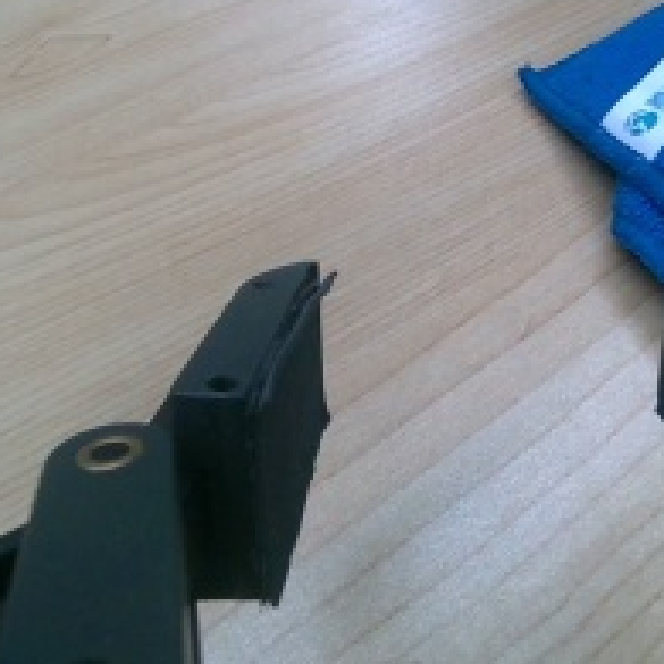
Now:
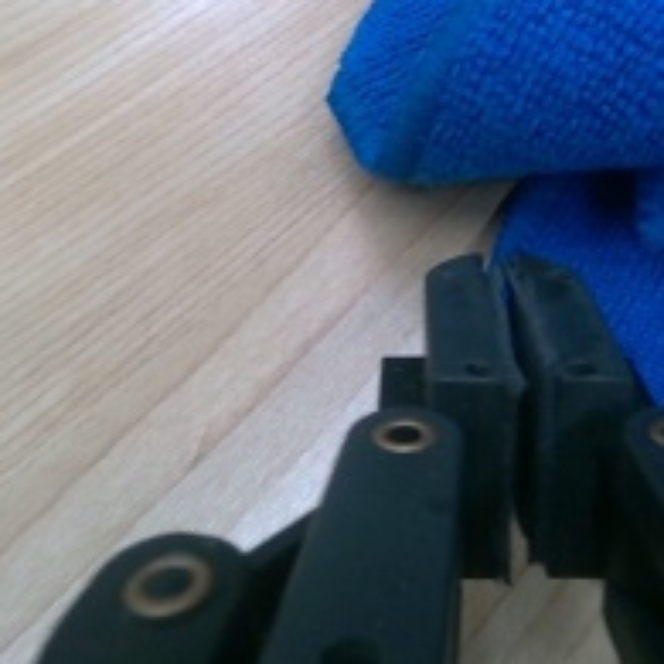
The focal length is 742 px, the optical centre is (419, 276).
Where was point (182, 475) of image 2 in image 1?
[512, 343]
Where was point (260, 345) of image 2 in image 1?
[563, 275]
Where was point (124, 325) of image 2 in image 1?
[471, 250]
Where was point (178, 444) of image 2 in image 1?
[510, 325]
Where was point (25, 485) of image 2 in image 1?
[411, 333]
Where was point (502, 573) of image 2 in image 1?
on the gripper
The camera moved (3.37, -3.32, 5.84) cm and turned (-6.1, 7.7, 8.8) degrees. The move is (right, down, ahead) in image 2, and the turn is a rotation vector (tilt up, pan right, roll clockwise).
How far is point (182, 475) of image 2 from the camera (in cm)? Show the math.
In image 1: (512, 343)
Lens distortion: small
With the camera's turn undone = (512, 343) rotated by (6.1, -7.7, -8.8) degrees = (415, 257)
Parallax in x = 415 - 182 = 233 px
Pixels from centre = 415 - 419 = -4 px
Depth = (focal length × move right - pixels from centre × move ahead) / parallax = (742 × 3.37 - (-4) × 5.84) / 233 = (2500.54 - (-23.36)) / 233 = 2523.9 / 233 = 10.8 cm
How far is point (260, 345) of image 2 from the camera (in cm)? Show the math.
In image 1: (563, 275)
Lens distortion: small
With the camera's turn undone = (563, 275) rotated by (6.1, -7.7, -8.8) degrees = (455, 182)
Parallax in x = 455 - 260 = 195 px
Pixels from centre = 455 - 419 = 36 px
Depth = (focal length × move right - pixels from centre × move ahead) / parallax = (742 × 3.37 - 36 × 5.84) / 195 = (2500.54 - 210.24) / 195 = 2290.3 / 195 = 11.7 cm
